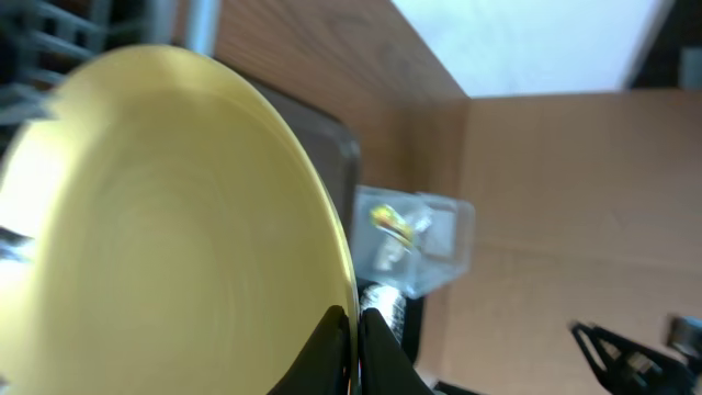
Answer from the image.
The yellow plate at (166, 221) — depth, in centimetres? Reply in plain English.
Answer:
The range from the camera to the yellow plate at (166, 221) is 14.6 cm.
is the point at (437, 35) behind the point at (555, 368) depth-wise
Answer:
no
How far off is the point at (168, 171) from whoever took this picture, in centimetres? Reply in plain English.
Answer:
The distance from the camera to the point at (168, 171) comes out to 14.6 cm.
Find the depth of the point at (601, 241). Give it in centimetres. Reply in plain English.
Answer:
The depth of the point at (601, 241) is 86.2 cm.
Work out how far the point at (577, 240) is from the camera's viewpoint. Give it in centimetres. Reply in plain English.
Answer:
The estimated depth of the point at (577, 240) from the camera is 88.6 cm.
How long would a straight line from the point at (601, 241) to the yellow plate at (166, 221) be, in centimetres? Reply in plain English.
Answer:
The direct distance between the point at (601, 241) and the yellow plate at (166, 221) works out to 99.4 cm.
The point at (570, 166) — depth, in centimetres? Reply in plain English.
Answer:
In this image, the depth of the point at (570, 166) is roughly 90.4 cm.
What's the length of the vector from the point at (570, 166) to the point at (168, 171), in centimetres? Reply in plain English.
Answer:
From the point at (570, 166) to the point at (168, 171) it is 98.8 cm.
